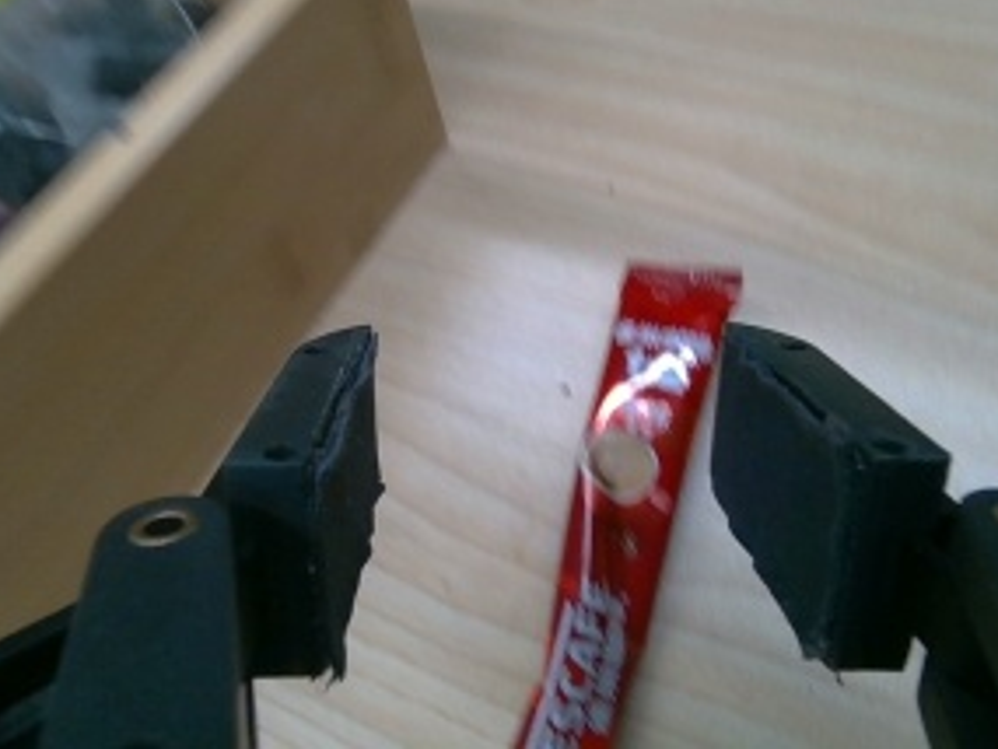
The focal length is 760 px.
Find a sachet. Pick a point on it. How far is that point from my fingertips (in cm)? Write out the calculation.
Where the fingertips would meet: pixel (542, 373), depth ≈ 11.2 cm
Sachet: pixel (628, 502), depth ≈ 15.4 cm
Forward = object depth − fingertip depth = 15.4 − 11.2 = 4.2 cm
Right of the fingertips ≈ 2.1 cm
Down from the fingertips ≈ 2.9 cm
Distance = √(forward² + right² + down²) = √(4.2² + 2.1² + 2.9²) = 5.5 cm
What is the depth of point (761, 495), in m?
0.087
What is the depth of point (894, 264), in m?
0.186
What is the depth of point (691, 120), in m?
0.223
